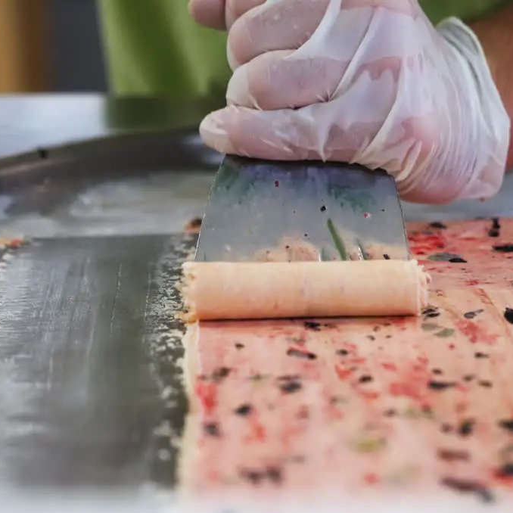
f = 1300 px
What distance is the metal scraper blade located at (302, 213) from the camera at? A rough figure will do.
Roughly 0.55 m.
